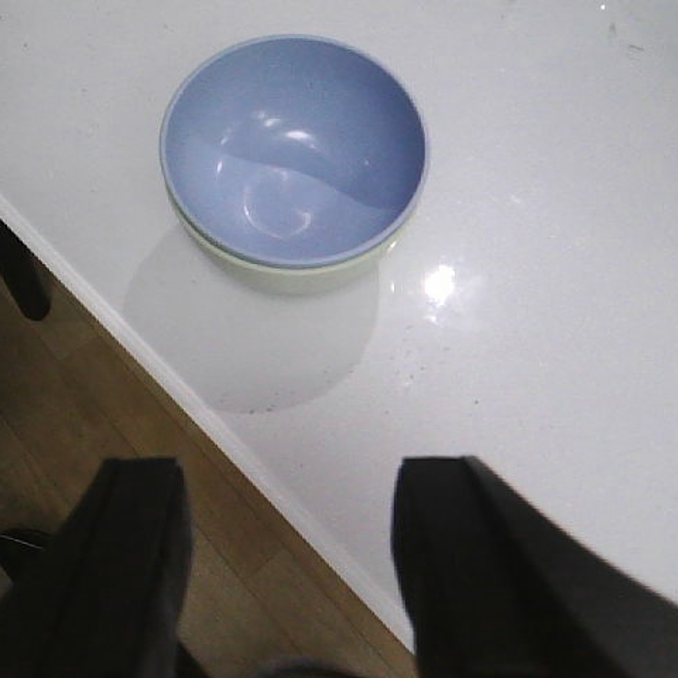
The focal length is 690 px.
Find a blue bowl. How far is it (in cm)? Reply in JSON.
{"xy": [294, 144], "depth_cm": 40.8}
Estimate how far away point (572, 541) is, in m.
0.087
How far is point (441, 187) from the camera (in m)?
0.429
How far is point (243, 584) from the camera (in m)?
1.015
